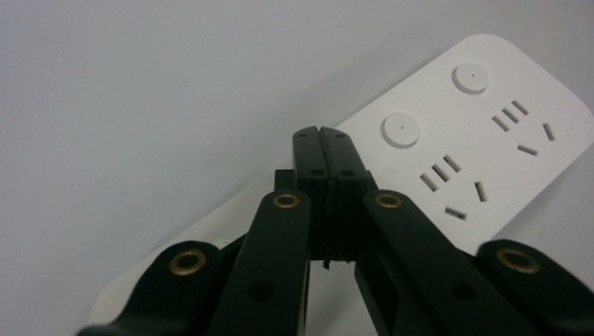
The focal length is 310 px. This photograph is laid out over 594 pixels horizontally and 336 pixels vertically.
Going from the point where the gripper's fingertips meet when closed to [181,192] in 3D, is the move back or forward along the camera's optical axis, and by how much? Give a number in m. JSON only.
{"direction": "forward", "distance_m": 0.030}

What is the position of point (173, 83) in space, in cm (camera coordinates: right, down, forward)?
(-6.7, -4.6, 16.4)

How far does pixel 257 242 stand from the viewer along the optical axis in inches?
2.46

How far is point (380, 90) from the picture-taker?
0.542 ft

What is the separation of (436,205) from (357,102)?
7.2 centimetres

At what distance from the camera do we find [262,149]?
0.494 feet

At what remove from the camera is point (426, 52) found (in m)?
0.176

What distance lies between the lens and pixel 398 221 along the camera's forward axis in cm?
6.9

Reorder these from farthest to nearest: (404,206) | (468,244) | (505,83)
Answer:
(505,83) > (468,244) > (404,206)

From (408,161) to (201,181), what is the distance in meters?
0.093

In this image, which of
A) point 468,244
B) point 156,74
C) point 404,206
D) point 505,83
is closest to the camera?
point 404,206

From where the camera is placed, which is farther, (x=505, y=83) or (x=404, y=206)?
(x=505, y=83)

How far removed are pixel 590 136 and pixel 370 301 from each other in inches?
4.82

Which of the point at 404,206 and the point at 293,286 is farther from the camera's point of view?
the point at 404,206

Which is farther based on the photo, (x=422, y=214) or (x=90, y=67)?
(x=90, y=67)

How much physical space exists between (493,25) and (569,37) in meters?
0.045

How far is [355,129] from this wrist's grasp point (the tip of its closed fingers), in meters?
0.024

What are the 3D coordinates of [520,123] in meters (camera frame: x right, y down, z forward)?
(0.093, -0.018, 0.125)

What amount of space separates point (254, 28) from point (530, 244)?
0.181 meters

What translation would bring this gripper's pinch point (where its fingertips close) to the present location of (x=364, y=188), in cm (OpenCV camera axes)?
(0.9, 0.4, -2.9)

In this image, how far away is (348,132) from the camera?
122mm

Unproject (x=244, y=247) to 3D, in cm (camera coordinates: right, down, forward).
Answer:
(-1.1, 1.6, 6.1)

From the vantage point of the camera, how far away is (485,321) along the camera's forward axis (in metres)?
0.046

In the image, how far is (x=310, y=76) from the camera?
0.549ft

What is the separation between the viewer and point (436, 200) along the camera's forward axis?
0.113 metres

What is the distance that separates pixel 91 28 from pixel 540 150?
23.6 cm

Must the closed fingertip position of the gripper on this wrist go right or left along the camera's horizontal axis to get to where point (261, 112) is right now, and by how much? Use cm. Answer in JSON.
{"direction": "left", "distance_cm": 2.9}
